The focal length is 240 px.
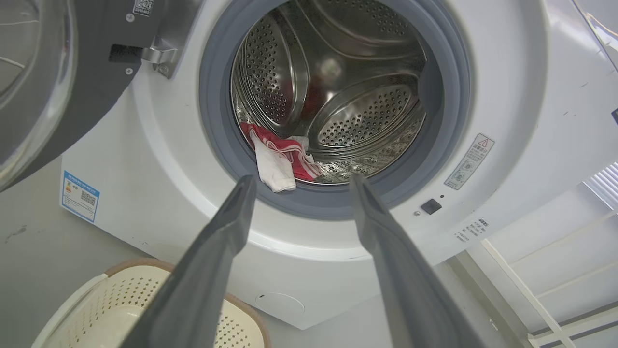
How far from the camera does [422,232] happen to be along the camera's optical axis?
379 mm

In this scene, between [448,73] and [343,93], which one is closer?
[448,73]

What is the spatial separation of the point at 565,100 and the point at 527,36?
85 millimetres

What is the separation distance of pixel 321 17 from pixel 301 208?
1.703 feet

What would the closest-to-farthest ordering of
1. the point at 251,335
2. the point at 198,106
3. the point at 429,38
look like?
1. the point at 429,38
2. the point at 198,106
3. the point at 251,335

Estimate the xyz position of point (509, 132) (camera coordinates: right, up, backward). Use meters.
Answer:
(0.248, 0.043, -0.283)

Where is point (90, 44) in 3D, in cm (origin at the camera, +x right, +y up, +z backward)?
(-18.7, 10.5, -19.4)

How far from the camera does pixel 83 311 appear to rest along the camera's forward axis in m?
0.313

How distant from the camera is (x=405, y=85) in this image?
65.6 cm

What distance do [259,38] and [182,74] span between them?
0.406m

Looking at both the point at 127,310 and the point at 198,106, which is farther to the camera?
the point at 127,310

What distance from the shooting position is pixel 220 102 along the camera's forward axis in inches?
12.63

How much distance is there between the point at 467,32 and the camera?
9.45 inches

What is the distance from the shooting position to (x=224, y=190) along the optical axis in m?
0.393

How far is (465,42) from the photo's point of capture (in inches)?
9.69

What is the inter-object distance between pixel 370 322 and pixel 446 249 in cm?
54.6

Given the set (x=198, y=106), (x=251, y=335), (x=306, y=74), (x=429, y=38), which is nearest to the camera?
(x=429, y=38)

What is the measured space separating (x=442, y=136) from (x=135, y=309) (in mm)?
597

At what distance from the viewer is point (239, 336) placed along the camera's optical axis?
1.414ft

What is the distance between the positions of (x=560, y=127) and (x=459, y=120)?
109 millimetres

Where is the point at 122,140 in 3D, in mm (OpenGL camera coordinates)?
(-268, 39, -337)

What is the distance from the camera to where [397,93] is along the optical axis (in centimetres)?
67.9

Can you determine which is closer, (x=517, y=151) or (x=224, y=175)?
(x=517, y=151)
